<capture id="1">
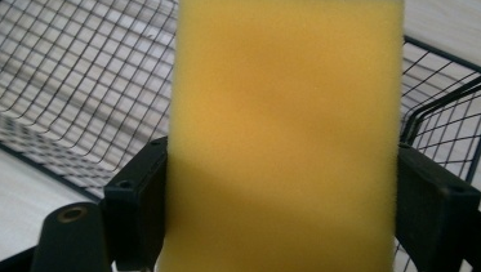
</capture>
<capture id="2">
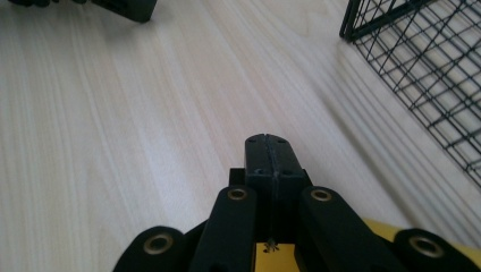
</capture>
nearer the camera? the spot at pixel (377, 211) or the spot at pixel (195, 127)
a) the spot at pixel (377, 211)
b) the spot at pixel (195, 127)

a

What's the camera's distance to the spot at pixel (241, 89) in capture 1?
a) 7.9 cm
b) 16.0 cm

a

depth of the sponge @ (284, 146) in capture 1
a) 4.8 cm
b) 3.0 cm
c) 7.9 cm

c

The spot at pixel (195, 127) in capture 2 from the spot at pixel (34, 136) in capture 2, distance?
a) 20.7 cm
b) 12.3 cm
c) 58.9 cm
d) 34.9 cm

b

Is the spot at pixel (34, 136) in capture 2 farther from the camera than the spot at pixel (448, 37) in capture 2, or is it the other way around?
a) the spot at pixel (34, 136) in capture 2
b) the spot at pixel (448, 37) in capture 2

a

